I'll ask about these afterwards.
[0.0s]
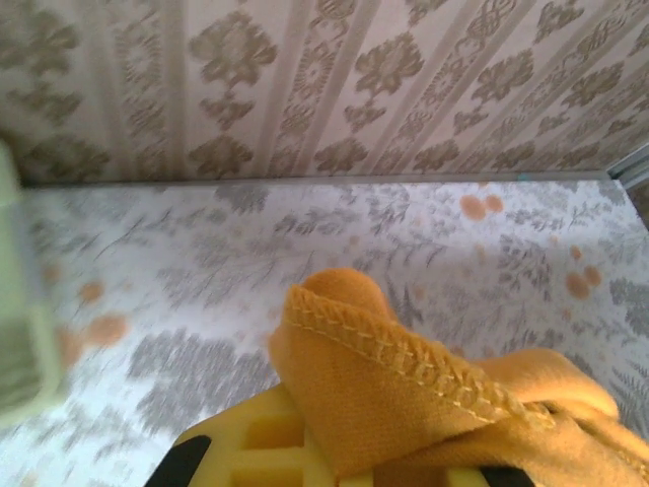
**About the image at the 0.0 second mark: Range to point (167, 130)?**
14.6 inches

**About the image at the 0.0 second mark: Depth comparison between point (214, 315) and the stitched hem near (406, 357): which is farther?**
point (214, 315)

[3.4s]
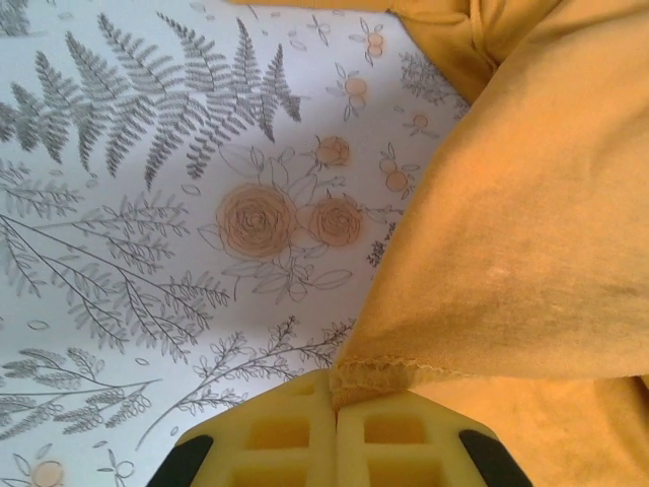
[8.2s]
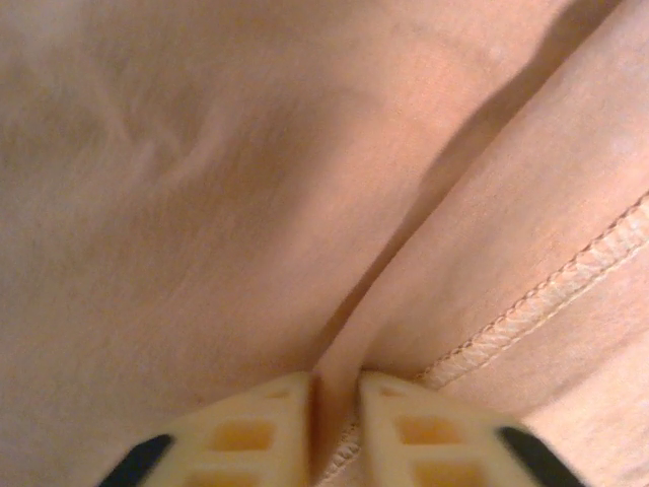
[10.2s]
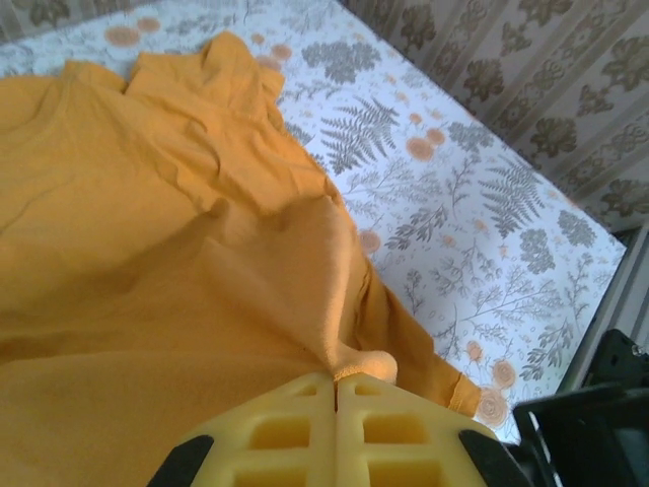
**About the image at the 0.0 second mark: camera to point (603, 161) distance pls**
26.7 inches

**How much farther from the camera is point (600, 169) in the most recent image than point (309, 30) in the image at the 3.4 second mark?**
13.8 inches

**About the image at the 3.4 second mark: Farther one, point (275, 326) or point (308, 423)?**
point (275, 326)

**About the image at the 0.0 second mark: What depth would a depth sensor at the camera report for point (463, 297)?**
18.7 inches

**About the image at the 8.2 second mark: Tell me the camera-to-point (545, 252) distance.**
2.9 inches

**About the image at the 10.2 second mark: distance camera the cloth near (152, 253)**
14.7 inches

